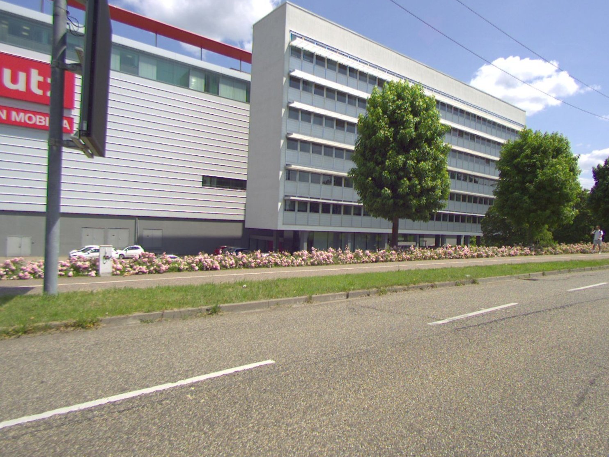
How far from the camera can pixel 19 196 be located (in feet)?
149

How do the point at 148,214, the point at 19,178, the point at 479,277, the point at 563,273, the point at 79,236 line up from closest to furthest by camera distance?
the point at 479,277 → the point at 563,273 → the point at 19,178 → the point at 79,236 → the point at 148,214

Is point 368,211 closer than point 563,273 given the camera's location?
No

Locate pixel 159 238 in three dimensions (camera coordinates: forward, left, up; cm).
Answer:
(5482, 1923, -122)

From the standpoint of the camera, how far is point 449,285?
11.0 meters

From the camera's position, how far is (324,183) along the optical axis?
1951 inches

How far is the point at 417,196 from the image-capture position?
58.7 feet

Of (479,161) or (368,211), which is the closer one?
(368,211)

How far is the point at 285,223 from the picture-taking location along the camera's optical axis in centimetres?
4629

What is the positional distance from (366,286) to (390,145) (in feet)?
33.6

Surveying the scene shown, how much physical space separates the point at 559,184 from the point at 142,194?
46.6 m

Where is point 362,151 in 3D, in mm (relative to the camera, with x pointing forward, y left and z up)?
(19273, -2780, 3547)

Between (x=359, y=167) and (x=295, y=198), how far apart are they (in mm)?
27582

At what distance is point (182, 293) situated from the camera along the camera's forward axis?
8.31 m

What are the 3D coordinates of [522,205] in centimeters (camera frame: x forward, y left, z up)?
(2501, -1362, 137)

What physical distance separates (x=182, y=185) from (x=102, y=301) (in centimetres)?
5112

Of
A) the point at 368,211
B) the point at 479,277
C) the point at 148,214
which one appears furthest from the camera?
the point at 148,214

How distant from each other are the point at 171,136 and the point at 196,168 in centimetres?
508

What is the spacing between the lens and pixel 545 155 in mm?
24211

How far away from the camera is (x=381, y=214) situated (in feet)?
63.1

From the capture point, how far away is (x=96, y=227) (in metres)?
50.3

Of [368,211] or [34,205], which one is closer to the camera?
[368,211]

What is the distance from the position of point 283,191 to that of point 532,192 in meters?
27.0
